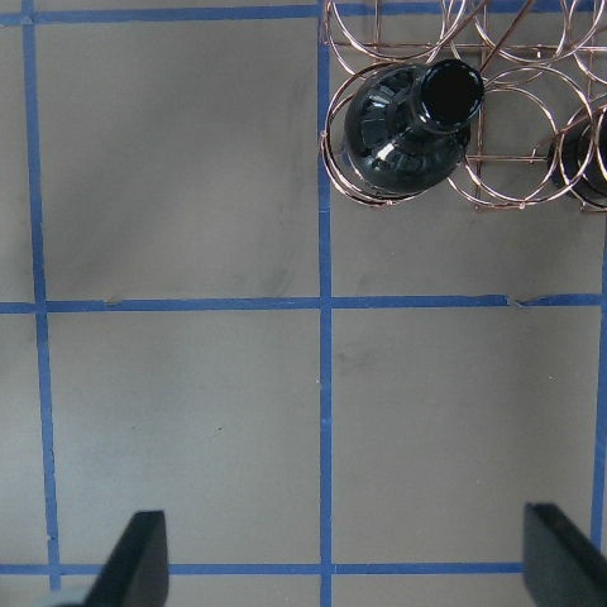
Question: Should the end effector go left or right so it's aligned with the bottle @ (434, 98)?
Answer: right

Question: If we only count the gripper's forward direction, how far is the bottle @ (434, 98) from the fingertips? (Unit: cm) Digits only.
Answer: 8.6

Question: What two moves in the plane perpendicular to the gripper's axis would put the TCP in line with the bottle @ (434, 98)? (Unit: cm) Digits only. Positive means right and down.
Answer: 4.2, -13.4

